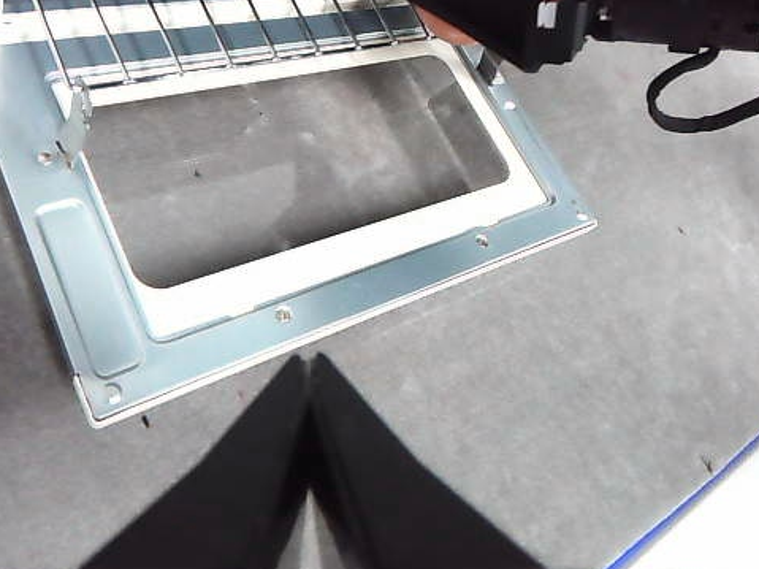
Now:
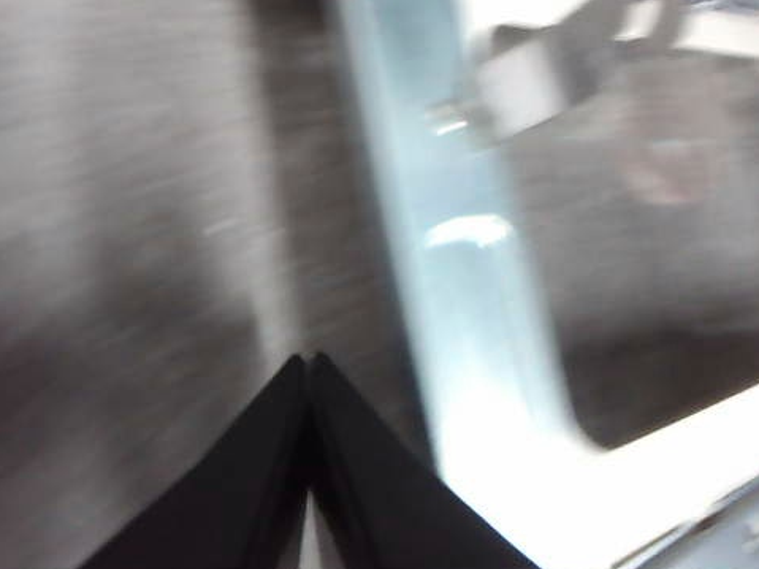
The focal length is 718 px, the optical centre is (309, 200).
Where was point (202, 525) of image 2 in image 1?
on the gripper
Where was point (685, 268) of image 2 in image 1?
[320, 208]
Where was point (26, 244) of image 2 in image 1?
out of view
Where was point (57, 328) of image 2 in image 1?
out of view
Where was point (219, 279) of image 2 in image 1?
out of view
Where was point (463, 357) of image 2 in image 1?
[75, 269]
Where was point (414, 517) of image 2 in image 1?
on the gripper
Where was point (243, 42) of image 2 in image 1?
out of view
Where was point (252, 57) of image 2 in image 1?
out of view
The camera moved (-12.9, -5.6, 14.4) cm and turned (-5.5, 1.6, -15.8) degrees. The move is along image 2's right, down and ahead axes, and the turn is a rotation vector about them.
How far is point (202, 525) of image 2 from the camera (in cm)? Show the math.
Same point in image 1: it moves with the camera, so can't triangulate
Depth ~ 7.4 cm
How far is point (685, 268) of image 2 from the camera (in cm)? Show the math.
Same point in image 1: (320, 208)
Lens distortion: small
Corrected for the turn = (320, 208) rotated by (5.5, -1.6, 15.8) degrees = (307, 140)
Disparity in x = 307 - 685 = -378 px
Pixels from centre = 307 - 309 = -2 px
Depth = (focal length * move right - pixels from centre * move ahead) / disparity = (718 * (-12.9) - (-2) * 14.4) / (-378) = (-9262.2 - (-28.8)) / (-378) = -9233.4 / (-378) = 24.4 cm
